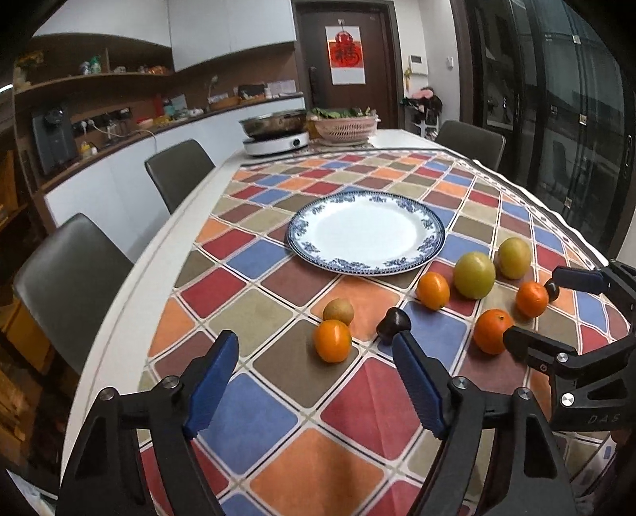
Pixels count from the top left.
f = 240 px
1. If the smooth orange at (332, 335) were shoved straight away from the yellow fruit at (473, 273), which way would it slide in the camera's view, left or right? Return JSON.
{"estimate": "left"}
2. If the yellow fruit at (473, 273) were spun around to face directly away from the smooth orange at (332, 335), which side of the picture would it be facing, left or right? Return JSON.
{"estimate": "right"}
